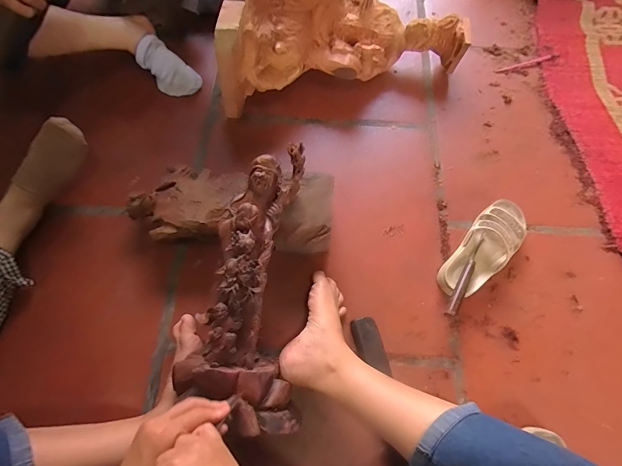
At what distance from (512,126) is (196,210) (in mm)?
718

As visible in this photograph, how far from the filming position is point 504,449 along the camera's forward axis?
0.388m

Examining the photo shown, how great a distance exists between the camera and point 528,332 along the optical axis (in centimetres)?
62.8

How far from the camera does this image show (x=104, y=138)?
799 mm

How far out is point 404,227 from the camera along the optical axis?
28.00 inches

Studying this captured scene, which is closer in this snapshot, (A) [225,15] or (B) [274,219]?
(B) [274,219]

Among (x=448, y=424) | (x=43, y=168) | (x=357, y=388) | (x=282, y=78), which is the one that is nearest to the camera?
(x=448, y=424)

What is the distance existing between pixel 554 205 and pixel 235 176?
65.5 cm

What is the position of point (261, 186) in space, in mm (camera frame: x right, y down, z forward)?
(-79, -74, 559)

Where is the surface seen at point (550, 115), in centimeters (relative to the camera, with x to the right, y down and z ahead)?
(55.6, -27.2, 81.5)

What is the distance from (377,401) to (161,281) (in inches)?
17.33

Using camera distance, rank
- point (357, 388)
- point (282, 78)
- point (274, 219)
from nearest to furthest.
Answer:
point (357, 388)
point (274, 219)
point (282, 78)

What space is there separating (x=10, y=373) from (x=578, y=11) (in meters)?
1.501

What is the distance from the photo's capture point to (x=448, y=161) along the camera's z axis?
2.525ft

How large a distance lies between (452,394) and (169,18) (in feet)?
3.217

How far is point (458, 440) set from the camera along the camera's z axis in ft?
1.328

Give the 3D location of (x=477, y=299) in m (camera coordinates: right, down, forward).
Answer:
(0.306, 0.122, 0.646)

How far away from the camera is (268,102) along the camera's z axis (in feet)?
2.655

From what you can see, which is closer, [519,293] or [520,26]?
[519,293]

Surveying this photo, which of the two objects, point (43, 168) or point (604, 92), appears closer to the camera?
point (43, 168)

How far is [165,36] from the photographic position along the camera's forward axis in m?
0.843

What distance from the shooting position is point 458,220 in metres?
0.715

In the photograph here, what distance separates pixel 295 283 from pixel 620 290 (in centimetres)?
60.6
